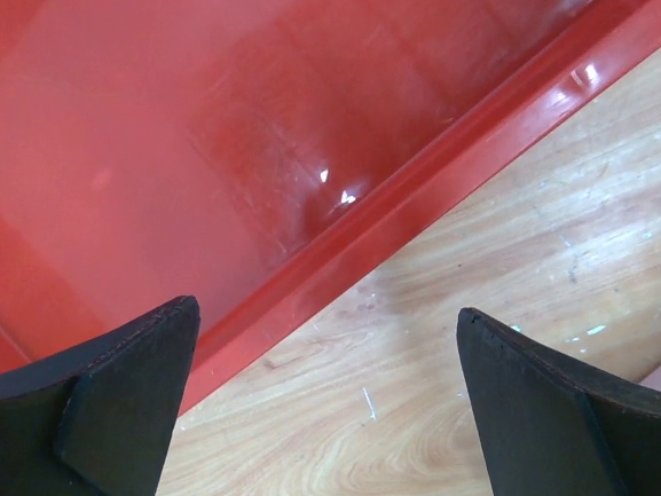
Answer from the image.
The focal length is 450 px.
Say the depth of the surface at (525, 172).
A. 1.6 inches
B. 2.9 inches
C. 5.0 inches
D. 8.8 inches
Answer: D
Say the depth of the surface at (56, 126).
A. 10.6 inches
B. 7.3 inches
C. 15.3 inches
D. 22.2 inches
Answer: A
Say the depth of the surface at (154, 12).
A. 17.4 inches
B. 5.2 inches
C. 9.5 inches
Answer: C
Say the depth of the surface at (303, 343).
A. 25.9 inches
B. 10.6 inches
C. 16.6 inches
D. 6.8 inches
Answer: B
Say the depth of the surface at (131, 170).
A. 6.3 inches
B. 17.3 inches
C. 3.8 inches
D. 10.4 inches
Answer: D
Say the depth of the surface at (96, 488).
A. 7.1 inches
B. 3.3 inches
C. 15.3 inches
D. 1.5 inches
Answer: B
